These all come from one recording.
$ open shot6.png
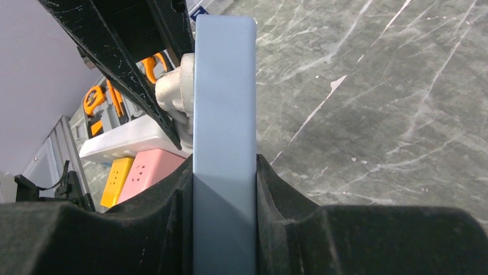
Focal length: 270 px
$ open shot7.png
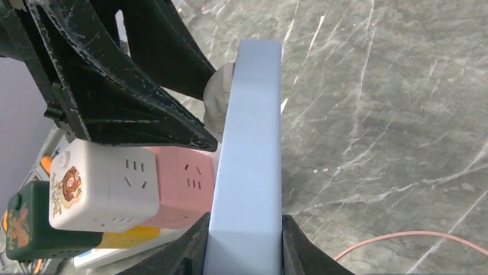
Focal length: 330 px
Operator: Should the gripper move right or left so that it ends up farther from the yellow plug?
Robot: right
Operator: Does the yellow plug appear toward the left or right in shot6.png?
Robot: left
